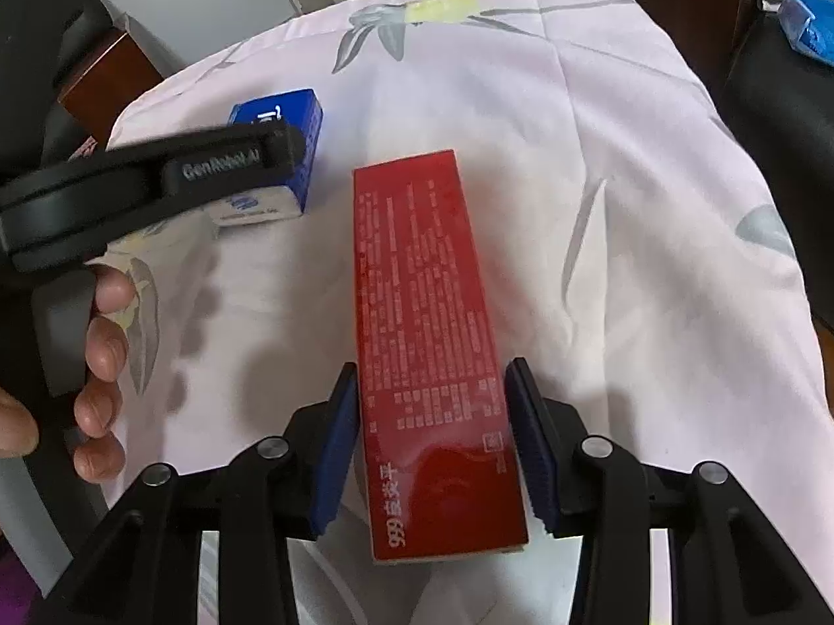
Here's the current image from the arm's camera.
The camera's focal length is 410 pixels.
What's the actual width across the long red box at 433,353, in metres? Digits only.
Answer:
0.039
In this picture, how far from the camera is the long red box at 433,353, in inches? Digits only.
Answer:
4.4
